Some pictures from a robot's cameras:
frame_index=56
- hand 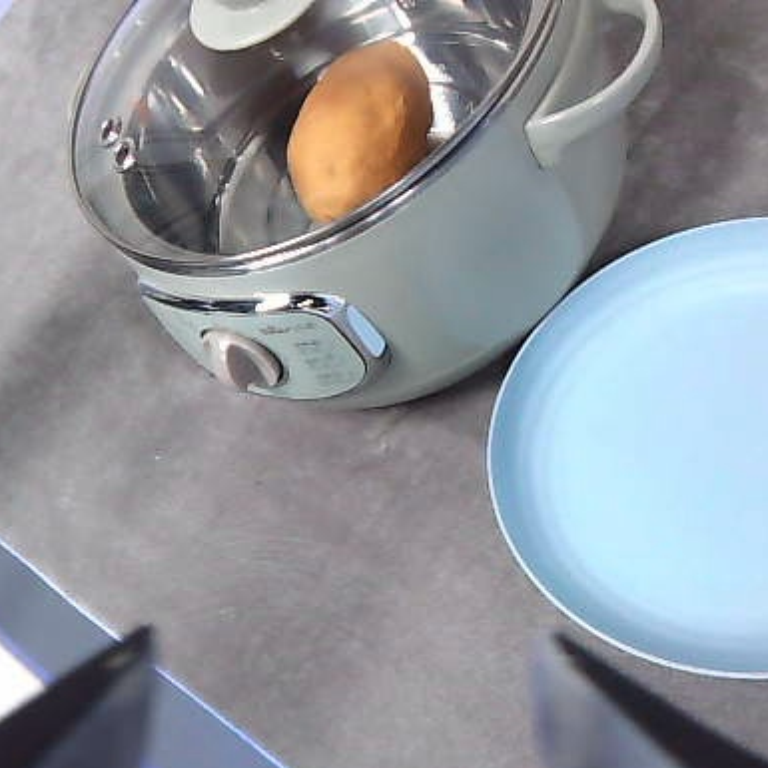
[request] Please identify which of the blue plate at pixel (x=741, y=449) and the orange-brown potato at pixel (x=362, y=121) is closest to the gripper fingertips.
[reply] the blue plate
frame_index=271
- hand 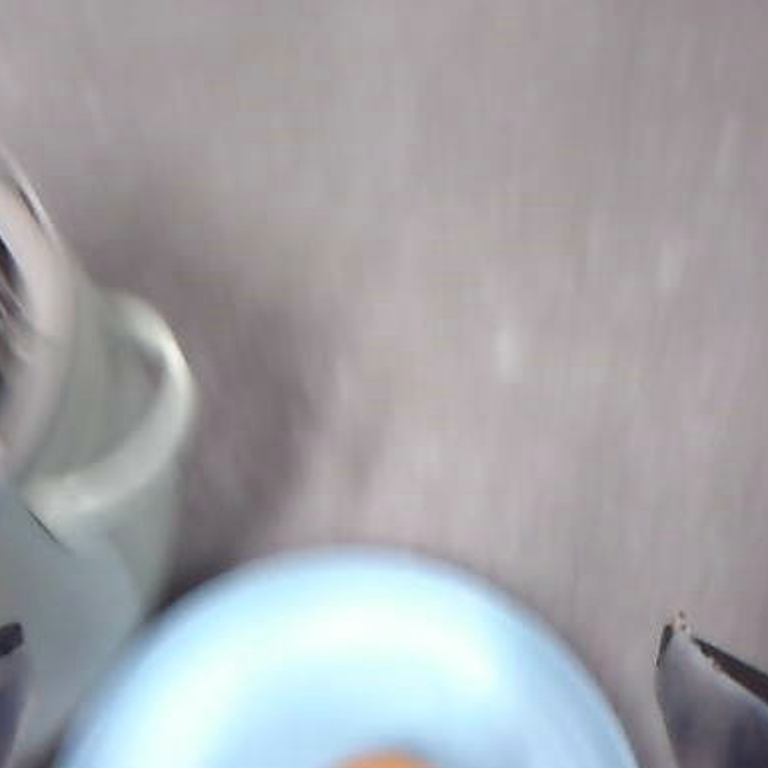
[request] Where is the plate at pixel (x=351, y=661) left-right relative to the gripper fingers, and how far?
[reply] right: 2 mm
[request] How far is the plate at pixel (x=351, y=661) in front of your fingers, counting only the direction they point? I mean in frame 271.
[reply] approx. 174 mm
